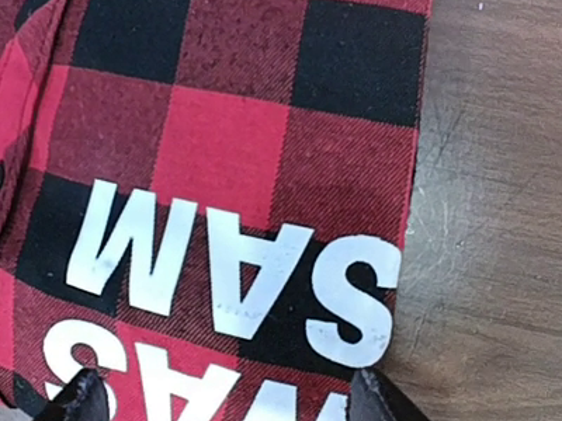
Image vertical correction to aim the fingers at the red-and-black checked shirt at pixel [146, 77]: Up
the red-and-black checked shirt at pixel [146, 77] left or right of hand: Left
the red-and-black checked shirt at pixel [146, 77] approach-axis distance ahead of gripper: 9 cm
